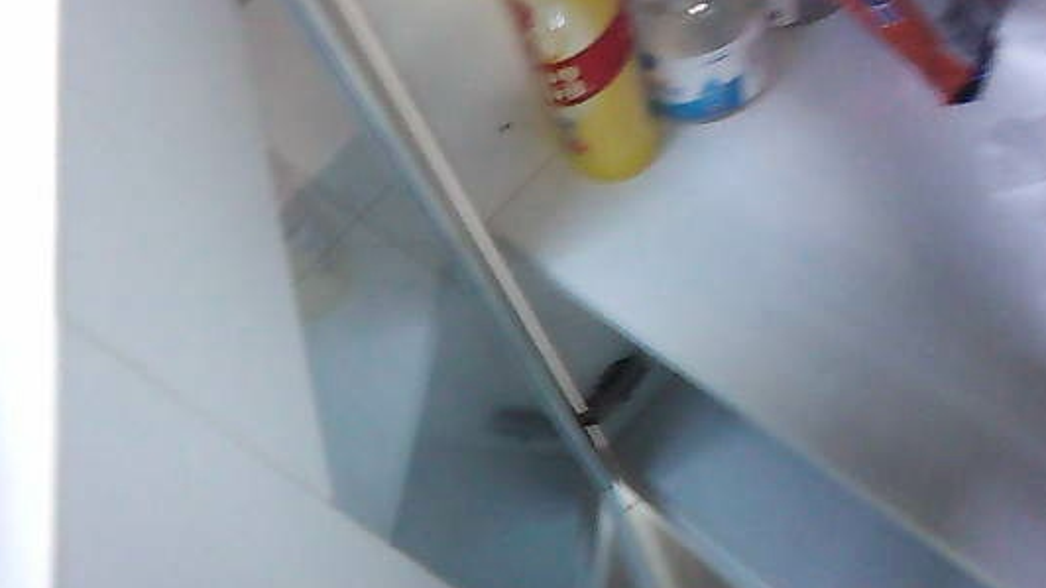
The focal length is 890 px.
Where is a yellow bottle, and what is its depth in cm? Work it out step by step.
Pixel: (569, 20)
Endpoints: (519, 27), (622, 2)
Span in the image = √((622 - 519)² + (27 - 2)²) = 106 px
True span ≈ 5.4 cm
Depth = focal length × true span / span in the image = 890 × 5.4 / 106 = 45.3 cm
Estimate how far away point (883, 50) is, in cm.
55.6
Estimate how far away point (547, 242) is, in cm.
57.2
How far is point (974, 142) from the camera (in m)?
0.506
